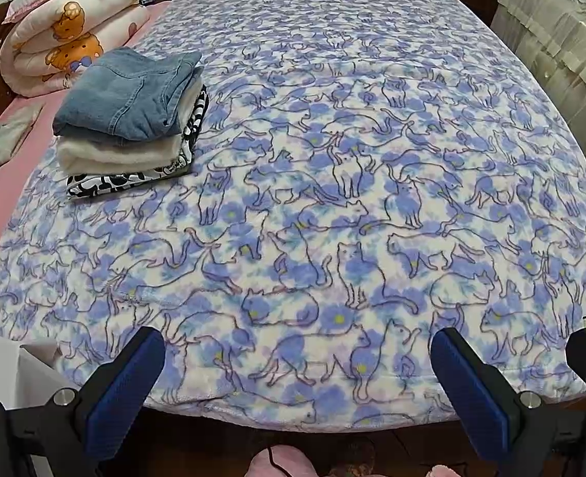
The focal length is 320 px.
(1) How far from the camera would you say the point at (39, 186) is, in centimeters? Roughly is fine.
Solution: Somewhere near 61 cm.
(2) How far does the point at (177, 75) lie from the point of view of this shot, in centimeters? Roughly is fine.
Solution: Close to 55 cm.
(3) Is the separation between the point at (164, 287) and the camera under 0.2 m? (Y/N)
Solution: N.
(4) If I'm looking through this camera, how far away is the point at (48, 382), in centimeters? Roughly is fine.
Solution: Roughly 33 cm.
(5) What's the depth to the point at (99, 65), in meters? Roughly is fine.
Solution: 0.53 m or so.
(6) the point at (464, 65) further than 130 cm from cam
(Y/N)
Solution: N.
